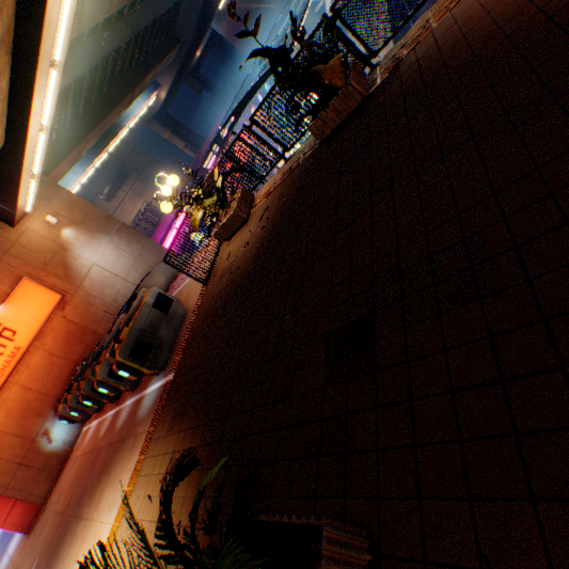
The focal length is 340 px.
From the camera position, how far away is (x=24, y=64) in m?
8.75

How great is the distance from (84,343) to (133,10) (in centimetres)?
2221

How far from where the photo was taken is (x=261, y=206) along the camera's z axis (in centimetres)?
800

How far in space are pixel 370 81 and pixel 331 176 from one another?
2.19 meters

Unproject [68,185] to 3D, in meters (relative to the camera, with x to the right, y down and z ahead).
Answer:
(-17.03, -7.80, 25.90)

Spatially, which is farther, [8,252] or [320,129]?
[8,252]

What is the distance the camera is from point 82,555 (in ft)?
19.0

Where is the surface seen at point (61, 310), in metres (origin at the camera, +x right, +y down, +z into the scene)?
(-9.39, 1.08, 13.71)

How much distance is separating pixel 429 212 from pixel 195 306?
20.0 feet

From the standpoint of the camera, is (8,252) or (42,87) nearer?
(42,87)

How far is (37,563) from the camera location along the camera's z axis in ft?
26.0

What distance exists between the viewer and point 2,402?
11.2 meters

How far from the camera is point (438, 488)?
77.3 inches

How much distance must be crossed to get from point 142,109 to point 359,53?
36098 millimetres

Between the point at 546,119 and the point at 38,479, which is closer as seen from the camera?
the point at 546,119

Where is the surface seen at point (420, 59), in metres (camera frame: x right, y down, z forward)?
(1.92, -3.23, 5.10)

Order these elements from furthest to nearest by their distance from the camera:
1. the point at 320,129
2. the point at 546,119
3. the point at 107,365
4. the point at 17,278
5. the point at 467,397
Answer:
the point at 17,278
the point at 107,365
the point at 320,129
the point at 546,119
the point at 467,397

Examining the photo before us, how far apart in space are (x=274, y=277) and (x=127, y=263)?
13.7 metres

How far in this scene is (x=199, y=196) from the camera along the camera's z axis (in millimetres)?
7897

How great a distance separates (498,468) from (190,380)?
501 centimetres

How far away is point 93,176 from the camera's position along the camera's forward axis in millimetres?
46780

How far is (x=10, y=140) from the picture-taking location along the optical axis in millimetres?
10590

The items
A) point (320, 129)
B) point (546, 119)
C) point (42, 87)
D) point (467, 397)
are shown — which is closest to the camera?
point (467, 397)
